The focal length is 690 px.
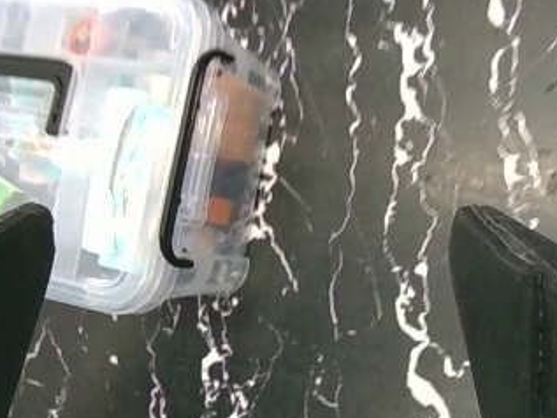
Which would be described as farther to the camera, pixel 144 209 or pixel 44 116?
pixel 44 116

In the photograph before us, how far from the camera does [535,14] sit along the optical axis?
15.87 inches

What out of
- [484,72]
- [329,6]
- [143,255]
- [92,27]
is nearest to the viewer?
[143,255]

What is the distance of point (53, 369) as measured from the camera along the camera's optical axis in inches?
19.74

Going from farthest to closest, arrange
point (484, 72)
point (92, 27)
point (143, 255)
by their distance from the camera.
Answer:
point (484, 72), point (92, 27), point (143, 255)

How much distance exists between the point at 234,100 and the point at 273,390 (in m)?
0.182

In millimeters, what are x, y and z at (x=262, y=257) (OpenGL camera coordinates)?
(-10, -30, -453)

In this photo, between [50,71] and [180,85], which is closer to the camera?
[180,85]

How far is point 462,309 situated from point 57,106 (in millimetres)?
272

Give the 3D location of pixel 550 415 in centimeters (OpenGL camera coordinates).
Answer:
(3.8, -2.9, -9.8)

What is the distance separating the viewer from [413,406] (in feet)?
1.350

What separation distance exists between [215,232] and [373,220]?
0.323 ft

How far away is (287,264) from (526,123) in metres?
0.170

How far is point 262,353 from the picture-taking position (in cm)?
44.7

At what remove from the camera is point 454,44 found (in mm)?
419

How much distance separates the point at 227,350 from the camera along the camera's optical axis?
0.456 m

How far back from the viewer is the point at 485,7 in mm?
414

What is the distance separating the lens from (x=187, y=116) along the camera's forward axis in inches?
13.13

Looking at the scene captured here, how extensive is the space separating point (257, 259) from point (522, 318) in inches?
13.78

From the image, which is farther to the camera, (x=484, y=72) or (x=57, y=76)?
(x=484, y=72)

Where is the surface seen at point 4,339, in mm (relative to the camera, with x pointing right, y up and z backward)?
(-49, -23, -126)

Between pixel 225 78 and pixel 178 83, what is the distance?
0.042 meters

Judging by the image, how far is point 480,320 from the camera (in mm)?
129
